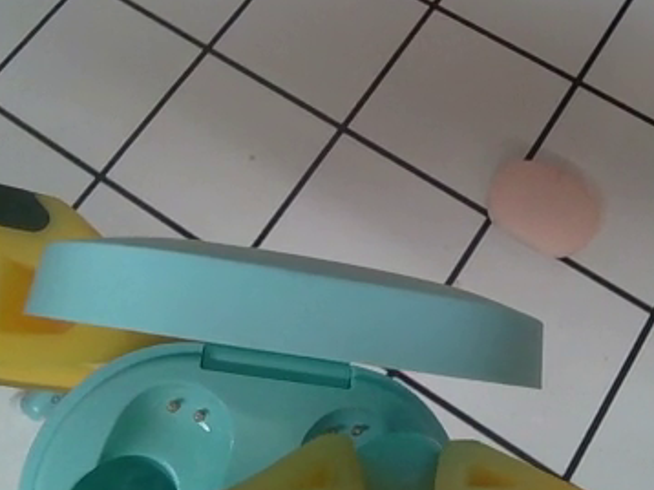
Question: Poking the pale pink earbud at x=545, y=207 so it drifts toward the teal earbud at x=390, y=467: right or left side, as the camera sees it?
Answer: Right.

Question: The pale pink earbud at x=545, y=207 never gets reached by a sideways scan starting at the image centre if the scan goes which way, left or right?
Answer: Left.

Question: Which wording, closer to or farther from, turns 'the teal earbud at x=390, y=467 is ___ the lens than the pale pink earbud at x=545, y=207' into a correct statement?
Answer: Closer to.

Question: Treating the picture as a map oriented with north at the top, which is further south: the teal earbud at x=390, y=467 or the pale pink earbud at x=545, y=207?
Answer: The teal earbud.

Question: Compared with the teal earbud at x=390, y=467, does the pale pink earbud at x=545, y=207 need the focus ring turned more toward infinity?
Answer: Yes.

